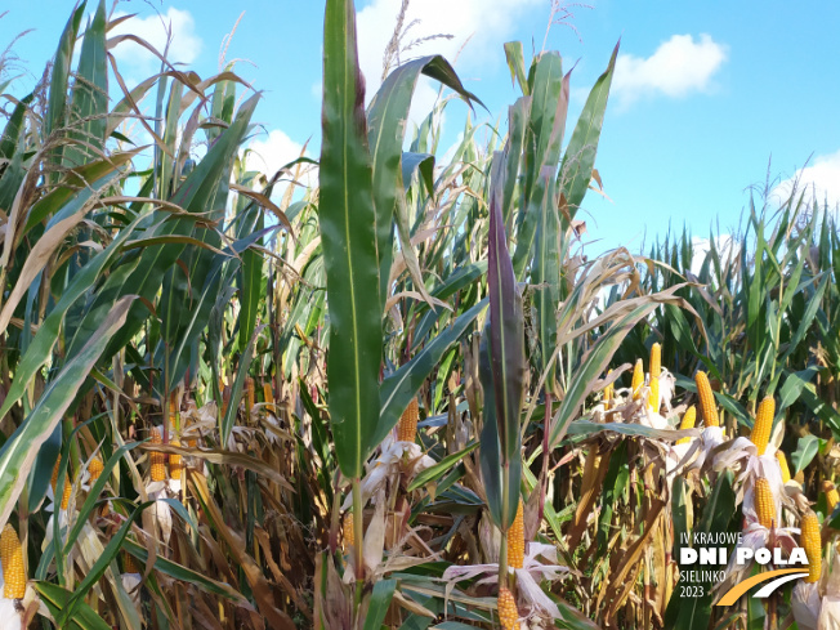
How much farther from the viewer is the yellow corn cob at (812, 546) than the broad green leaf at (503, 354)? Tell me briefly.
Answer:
The yellow corn cob at (812, 546) sits 0.27 meters further back.
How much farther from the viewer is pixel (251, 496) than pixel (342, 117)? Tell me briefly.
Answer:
Pixel (251, 496) sits 0.80 meters further back.
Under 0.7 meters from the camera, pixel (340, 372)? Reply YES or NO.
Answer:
NO
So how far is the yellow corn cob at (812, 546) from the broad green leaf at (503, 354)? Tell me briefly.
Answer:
0.79 meters
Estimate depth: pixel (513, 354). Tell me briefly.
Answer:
1.33 meters from the camera.
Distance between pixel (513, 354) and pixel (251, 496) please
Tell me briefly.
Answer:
Roughly 0.98 meters in a straight line.
